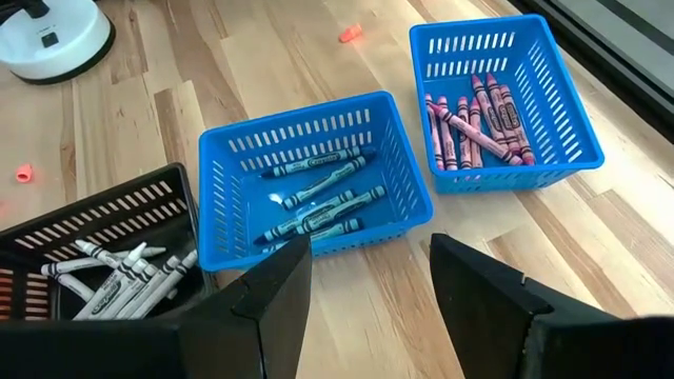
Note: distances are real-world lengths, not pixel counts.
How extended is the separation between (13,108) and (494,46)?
51.7 centimetres

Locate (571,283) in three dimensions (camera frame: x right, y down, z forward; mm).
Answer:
(164, 68, 243)

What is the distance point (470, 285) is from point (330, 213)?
0.20 meters

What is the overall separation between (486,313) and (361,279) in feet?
0.63

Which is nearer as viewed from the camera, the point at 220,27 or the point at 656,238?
the point at 656,238

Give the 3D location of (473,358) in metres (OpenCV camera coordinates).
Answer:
(0.030, 0.039, 0.078)

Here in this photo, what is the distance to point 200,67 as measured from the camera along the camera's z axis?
38.4 centimetres

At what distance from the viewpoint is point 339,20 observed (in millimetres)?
398

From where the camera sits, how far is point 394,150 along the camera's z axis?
263 millimetres

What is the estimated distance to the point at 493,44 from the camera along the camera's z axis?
1.007ft

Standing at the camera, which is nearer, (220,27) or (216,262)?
(216,262)

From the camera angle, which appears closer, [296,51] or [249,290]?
[249,290]

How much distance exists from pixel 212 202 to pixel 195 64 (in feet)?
0.72

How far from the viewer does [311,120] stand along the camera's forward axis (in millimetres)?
272

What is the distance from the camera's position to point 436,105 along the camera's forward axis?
30.8 centimetres

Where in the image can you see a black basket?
(181, 200)

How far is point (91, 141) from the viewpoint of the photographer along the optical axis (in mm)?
348

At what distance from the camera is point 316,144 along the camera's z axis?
29.3 centimetres
